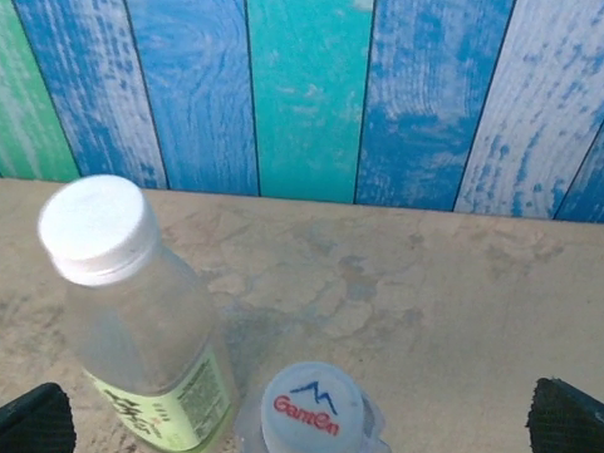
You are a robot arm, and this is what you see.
(1) The green-yellow-labelled bottle is less than 48 cm from camera, true? True or false?
Solution: true
(2) At which pixel can you see a bluish cap, and how far away, in cm?
Solution: (314, 421), 14.4 cm
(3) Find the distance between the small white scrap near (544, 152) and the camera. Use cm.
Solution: This photo doesn't show any small white scrap.
